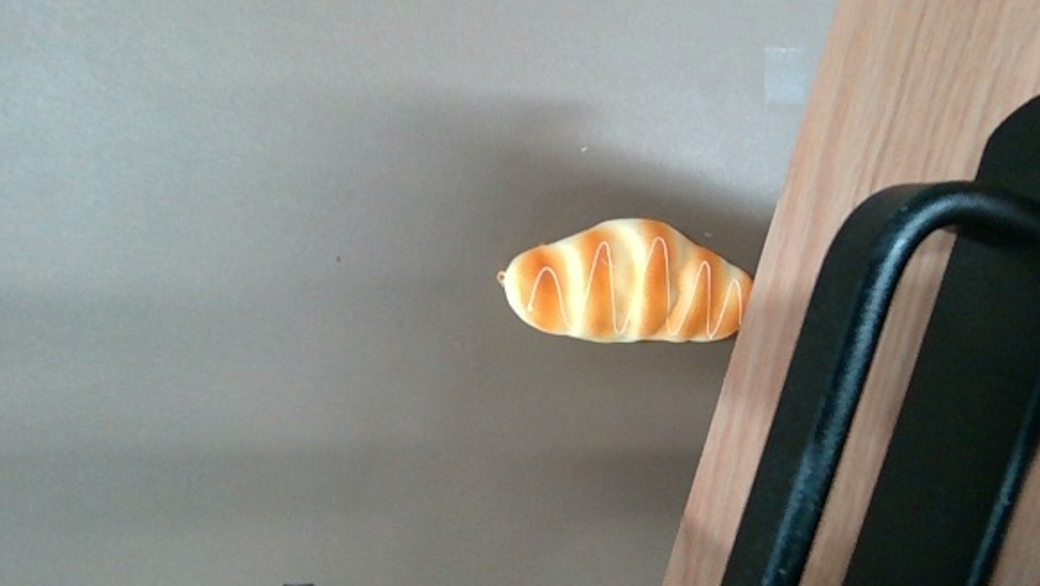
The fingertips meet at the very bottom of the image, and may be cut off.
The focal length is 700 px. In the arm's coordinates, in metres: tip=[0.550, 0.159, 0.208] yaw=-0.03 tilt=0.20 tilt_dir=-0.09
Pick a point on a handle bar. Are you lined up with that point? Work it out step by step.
Handle bar: pixel (835, 434)
Where the gripper would land: (465, 371)
Gap right in the image ≈ 0.039 m
Gap up in the image ≈ 0.048 m, ignoring height (the point only appears below the landing spot because of the viewpoint)
Image right, in the arm's axes = (cos(yaw), sin(yaw)) = (cos(-0.03), sin(-0.03)) = (1.000, -0.030)
Image up, in the arm's axes = (-sin(yaw), cos(yaw)) = (0.030, 1.000)
Move = gap right × image right + gap up × image up = 0.039 × (1.000, -0.030) + 0.048 × (0.030, 1.000) = (0.040, 0.047) m
New position = tip + move = (0.550, 0.159) + (0.040, 0.047) = (0.590, 0.206) m
Length of the move = √(0.040² + 0.047²) = 0.062 m
Lined up (within 0.02 m)? 0.062 ≥ 0.02, so no
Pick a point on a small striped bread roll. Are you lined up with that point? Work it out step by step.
Small striped bread roll: pixel (618, 284)
Where the gripper would land: (465, 371)
Gap right in the image ≈ 0.071 m
Gap up in the image ≈ 0.046 m
Image right, in the arm's axes = (cos(yaw), sin(yaw)) = (cos(-0.03), sin(-0.03)) = (1.000, -0.030)
Image up, in the arm's axes = (-sin(yaw), cos(yaw)) = (0.030, 1.000)
Move = gap right × image right + gap up × image up = 0.071 × (1.000, -0.030) + 0.046 × (0.030, 1.000) = (0.072, 0.044) m
New position = tip + move = (0.550, 0.159) + (0.072, 0.044) = (0.622, 0.203) m
Length of the move = √(0.072² + 0.044²) = 0.084 m
Lined up (within 0.02 m)? 0.084 ≥ 0.02, so no
